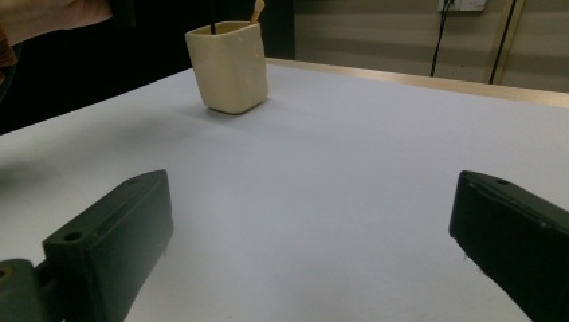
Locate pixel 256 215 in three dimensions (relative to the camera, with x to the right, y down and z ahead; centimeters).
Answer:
(-2.2, 4.6, 24.8)

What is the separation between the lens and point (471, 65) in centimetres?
127.8

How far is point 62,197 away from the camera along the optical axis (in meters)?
0.300

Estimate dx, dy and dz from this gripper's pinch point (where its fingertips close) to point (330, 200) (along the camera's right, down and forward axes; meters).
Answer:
(0.032, 0.025, 0.140)

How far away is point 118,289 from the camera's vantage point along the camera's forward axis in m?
0.063

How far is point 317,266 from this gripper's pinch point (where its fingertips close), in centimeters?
11.0

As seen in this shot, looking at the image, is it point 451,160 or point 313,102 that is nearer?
point 451,160

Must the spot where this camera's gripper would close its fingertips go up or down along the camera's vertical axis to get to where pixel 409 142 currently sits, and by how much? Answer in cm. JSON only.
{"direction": "up", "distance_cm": 2.8}

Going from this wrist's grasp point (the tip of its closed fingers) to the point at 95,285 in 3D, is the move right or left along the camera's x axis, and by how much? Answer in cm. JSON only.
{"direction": "left", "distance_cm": 4.6}

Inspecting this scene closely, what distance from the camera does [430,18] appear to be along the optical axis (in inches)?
50.15

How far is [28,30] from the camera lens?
305 mm

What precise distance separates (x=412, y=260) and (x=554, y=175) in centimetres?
15.9

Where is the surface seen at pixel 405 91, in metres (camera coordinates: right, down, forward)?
(0.175, -0.100, 0.415)

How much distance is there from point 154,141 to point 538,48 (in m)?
1.449

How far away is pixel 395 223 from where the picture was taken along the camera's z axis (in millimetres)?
223

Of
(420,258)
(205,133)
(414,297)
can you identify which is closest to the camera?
(414,297)

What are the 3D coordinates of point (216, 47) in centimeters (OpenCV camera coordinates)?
(-8.2, -14.1, 35.9)

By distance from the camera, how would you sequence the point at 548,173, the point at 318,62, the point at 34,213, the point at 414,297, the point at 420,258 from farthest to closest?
the point at 318,62
the point at 34,213
the point at 548,173
the point at 420,258
the point at 414,297

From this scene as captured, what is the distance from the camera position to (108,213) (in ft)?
0.208

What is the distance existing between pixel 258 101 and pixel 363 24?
4.150 ft

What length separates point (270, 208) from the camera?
0.830 feet

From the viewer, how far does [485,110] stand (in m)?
0.346

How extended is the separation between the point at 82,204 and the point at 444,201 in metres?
0.334

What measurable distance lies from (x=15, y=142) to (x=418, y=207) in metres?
0.542

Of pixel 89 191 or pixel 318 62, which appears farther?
pixel 318 62

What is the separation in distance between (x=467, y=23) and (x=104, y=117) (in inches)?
54.72

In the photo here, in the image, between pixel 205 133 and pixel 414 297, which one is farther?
pixel 205 133
